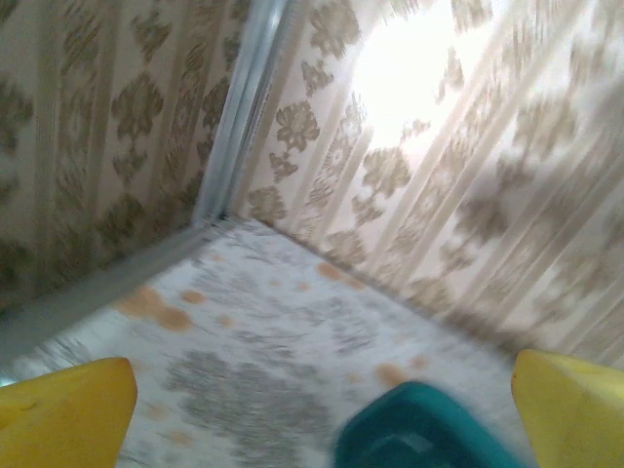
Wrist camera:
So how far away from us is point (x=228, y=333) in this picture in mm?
384
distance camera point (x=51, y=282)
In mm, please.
385
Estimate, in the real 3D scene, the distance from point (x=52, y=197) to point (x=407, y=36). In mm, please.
419
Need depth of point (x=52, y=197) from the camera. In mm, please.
335
